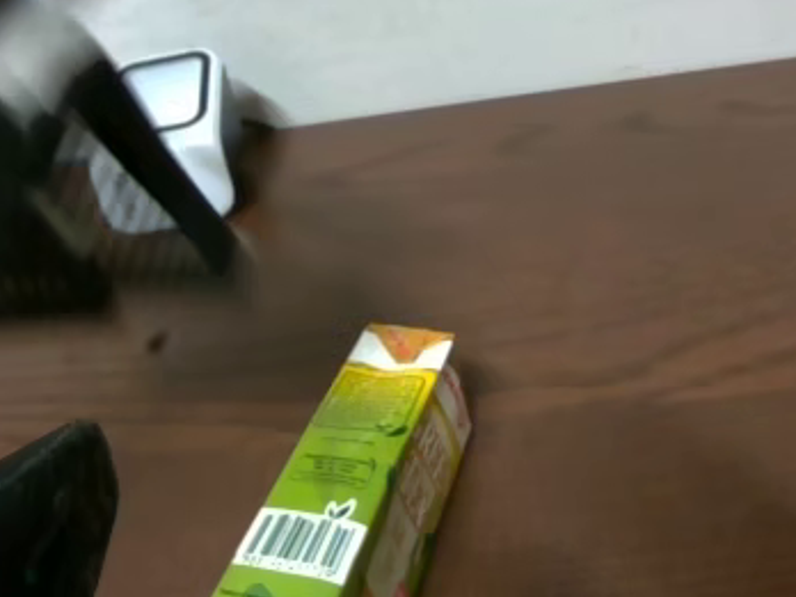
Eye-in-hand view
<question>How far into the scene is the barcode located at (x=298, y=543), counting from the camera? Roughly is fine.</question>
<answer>22 cm.</answer>
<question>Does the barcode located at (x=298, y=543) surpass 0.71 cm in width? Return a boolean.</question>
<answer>True</answer>
